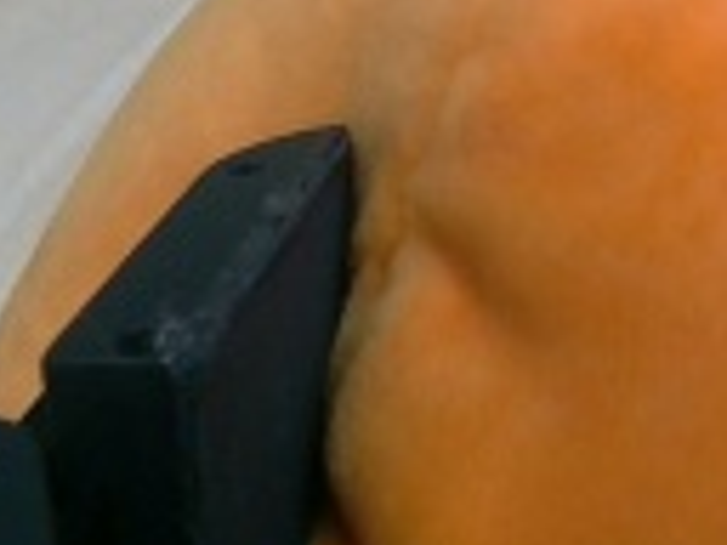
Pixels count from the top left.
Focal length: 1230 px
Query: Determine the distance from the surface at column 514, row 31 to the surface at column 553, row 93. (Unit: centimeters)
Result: I'd say 0.6 centimetres.
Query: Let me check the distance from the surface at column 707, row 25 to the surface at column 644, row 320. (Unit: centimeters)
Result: It's about 2.1 centimetres.
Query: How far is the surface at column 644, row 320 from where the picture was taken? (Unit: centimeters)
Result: 7.5 centimetres, roughly.
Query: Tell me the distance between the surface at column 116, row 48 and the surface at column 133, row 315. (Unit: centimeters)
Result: 15.7 centimetres or so.
